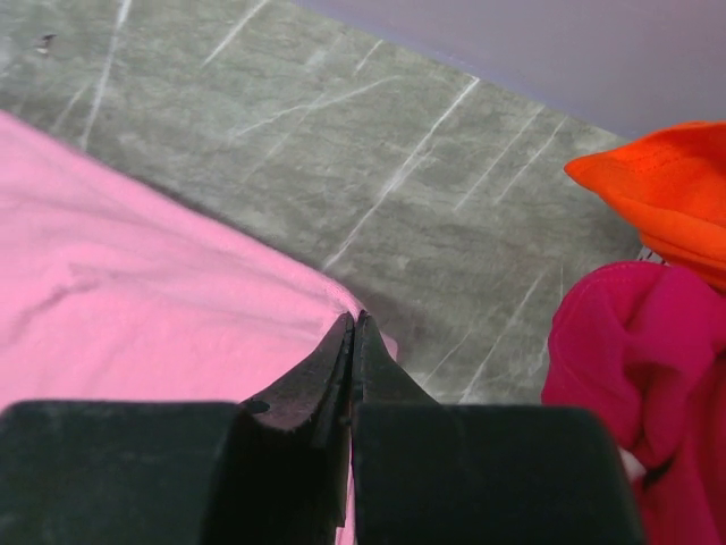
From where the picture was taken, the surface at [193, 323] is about 26cm away.
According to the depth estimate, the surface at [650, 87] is 27cm from the camera.
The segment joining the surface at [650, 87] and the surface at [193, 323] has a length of 31cm.
